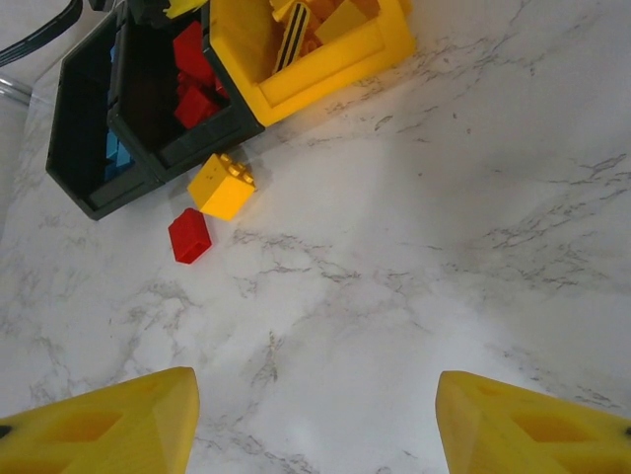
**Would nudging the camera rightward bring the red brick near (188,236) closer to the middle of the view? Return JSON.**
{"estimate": "no"}

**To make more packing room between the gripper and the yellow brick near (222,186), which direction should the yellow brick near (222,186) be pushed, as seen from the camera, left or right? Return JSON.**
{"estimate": "left"}

